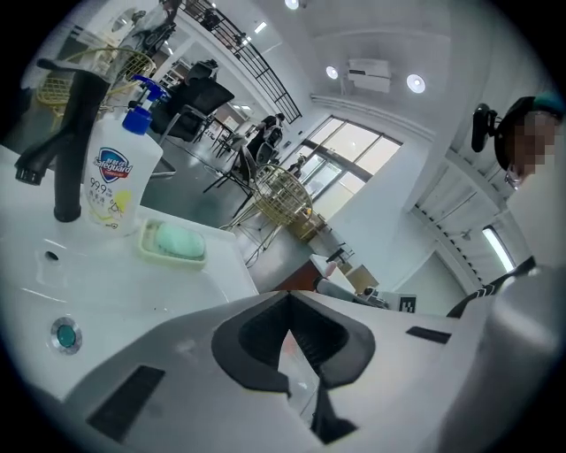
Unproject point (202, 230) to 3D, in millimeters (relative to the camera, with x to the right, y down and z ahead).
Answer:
(-182, 11, 265)

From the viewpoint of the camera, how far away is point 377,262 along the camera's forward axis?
2650 mm

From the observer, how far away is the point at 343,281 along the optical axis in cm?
103.0

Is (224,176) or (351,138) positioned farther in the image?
(351,138)

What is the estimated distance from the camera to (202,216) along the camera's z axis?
3.466 ft

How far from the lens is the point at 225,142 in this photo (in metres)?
2.743

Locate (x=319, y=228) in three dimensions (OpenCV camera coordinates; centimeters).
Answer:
(85.0, 8.0, 329.8)

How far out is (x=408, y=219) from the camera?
2.484 metres

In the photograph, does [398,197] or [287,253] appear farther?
[398,197]

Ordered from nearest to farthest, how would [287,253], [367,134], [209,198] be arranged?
[209,198]
[287,253]
[367,134]

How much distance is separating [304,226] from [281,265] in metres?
1.613

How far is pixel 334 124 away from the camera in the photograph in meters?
4.582

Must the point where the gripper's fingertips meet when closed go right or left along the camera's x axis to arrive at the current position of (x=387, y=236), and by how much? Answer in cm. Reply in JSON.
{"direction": "right", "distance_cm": 235.1}

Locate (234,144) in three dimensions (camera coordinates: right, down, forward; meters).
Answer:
(-1.207, -1.915, 2.763)

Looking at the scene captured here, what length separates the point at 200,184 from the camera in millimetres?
1400

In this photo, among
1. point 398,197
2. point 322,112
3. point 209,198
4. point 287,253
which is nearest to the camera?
point 209,198

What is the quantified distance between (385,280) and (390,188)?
2231mm

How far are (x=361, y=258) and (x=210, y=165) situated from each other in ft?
12.252

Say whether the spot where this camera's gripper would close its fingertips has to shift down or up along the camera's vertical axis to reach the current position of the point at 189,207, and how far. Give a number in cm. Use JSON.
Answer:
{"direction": "up", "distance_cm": 21.0}

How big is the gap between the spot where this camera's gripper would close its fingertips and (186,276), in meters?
0.170

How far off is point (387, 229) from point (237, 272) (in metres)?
3.465

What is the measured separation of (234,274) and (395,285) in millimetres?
3505

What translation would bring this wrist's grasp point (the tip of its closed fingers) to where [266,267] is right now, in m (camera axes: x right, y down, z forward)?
(-0.204, 0.377, 1.209)

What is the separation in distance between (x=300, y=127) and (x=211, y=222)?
5906 mm

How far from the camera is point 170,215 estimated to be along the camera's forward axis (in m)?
0.210

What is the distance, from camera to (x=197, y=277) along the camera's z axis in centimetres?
18.3

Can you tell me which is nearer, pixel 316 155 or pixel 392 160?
pixel 392 160
